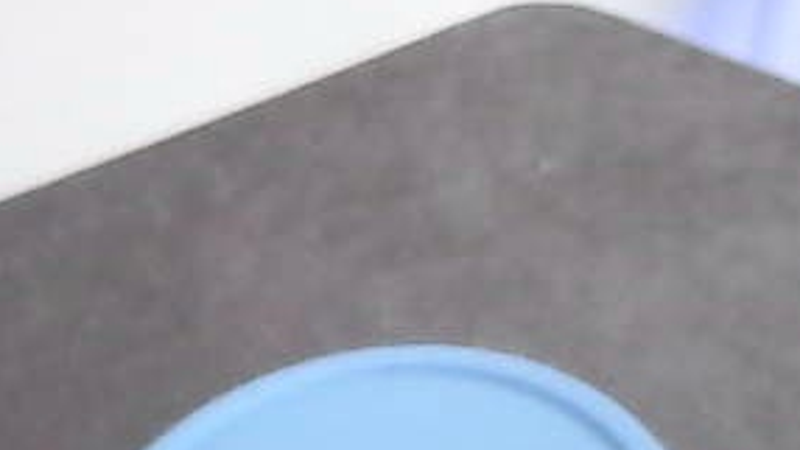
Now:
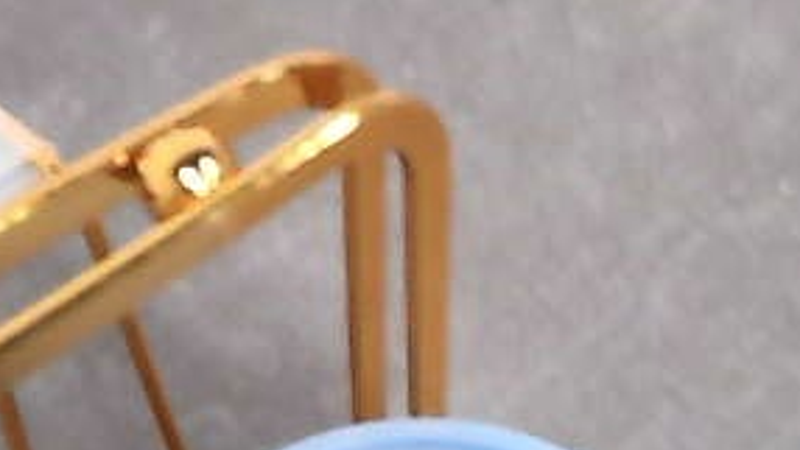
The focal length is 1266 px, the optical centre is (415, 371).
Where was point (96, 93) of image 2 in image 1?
out of view
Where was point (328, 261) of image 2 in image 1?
out of view
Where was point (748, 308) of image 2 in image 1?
out of view
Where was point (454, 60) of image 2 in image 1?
out of view
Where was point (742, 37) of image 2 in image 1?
out of view
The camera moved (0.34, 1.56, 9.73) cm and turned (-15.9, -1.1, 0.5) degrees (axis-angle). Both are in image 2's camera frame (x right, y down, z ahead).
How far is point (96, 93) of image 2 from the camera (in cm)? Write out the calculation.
Match in image 1: out of view, so can't triangulate
Depth by eye ≈ 36.9 cm
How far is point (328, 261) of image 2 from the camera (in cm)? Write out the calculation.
Match in image 1: out of view, so can't triangulate
Depth by eye ≈ 33.1 cm
